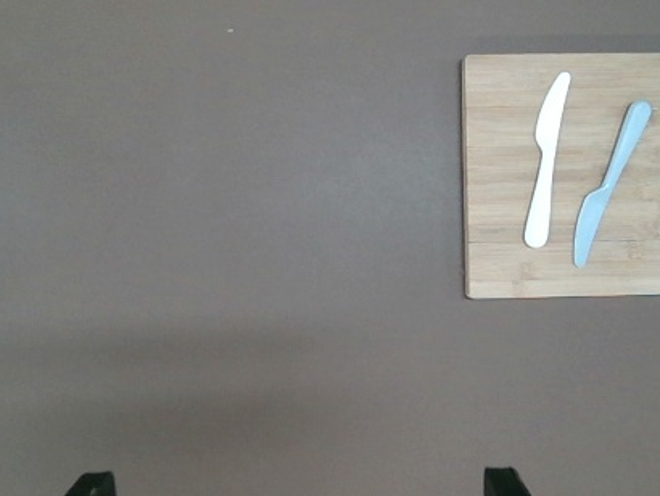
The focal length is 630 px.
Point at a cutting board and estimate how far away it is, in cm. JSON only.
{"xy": [657, 243], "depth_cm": 61.4}
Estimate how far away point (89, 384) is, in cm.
61.2
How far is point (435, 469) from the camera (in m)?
0.624
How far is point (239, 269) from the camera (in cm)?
61.4
